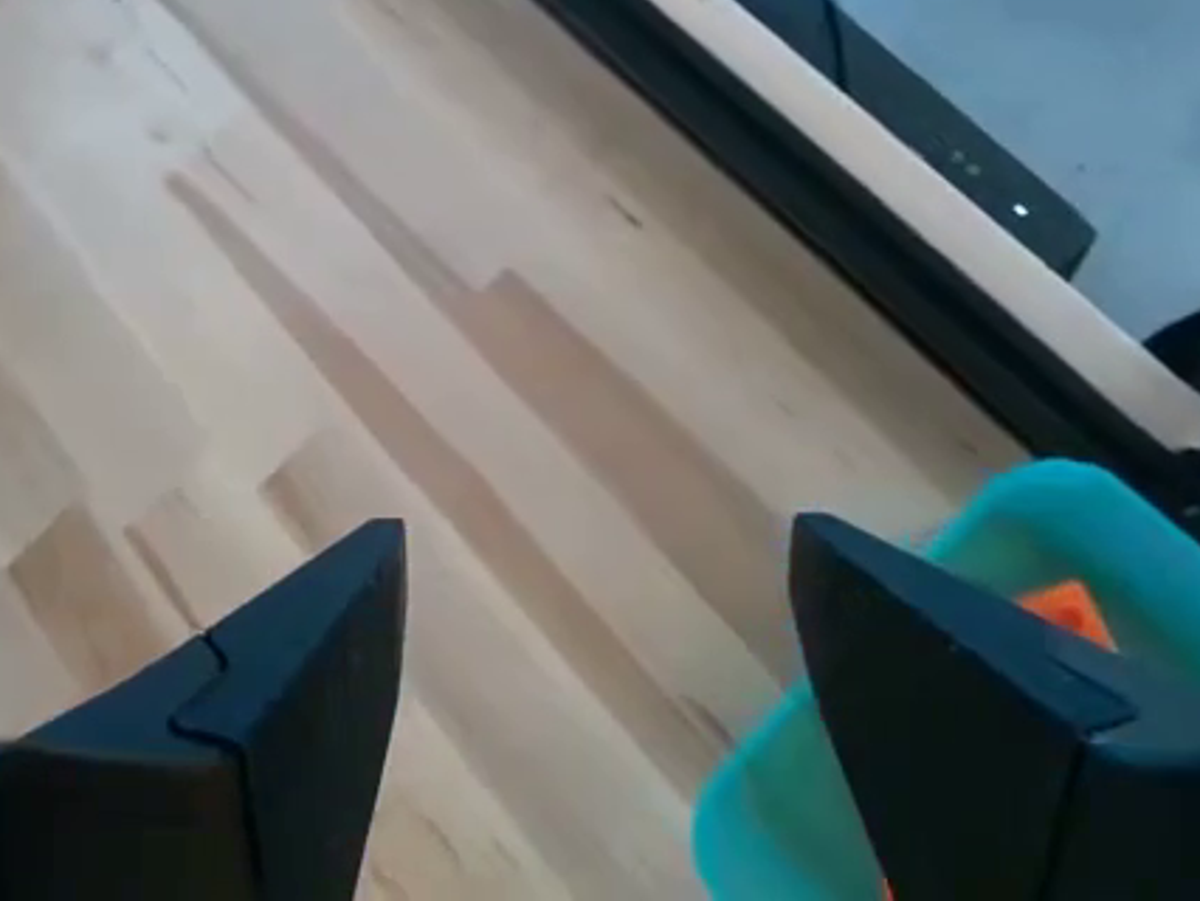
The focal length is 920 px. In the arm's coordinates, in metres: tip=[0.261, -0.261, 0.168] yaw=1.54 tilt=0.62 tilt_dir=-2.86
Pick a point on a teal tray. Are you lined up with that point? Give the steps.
Teal tray: pixel (1057, 525)
Going straight down, the gripper lands at: (682, 582)
Error right in the image ≈ 0.101 m
Error up in the image ≈ 0.014 m
Image right, in the arm's axes = (cos(yaw), sin(yaw)) = (cos(1.54), sin(1.54)) = (0.031, 1.000)
Image up, in the arm's axes = (-sin(yaw), cos(yaw)) = (-1.000, 0.031)
Move = error right × image right + error up × image up = 0.101 × (0.031, 1.000) + 0.014 × (-1.000, 0.031) = (-0.011, 0.101) m
New position = tip + move = (0.261, -0.261) + (-0.011, 0.101) = (0.250, -0.160) m
Length of the move = √((-0.011)² + 0.101²) = 0.102 m
Lined up (within 0.02 m)? 0.102 ≥ 0.02, so no
